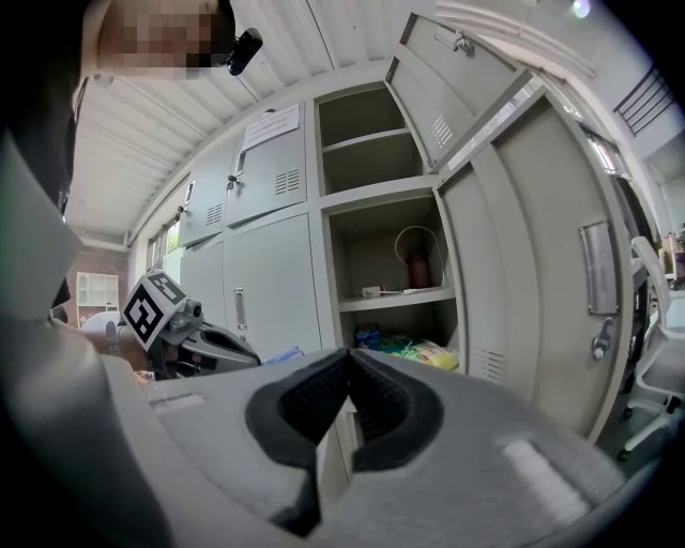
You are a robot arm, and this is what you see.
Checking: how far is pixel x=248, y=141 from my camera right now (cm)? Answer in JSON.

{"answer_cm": 41.4}

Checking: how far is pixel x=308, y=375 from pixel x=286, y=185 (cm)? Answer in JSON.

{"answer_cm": 42.1}

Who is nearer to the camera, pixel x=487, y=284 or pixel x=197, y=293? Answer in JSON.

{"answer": "pixel x=487, y=284"}

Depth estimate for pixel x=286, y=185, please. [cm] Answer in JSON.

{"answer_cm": 36.7}

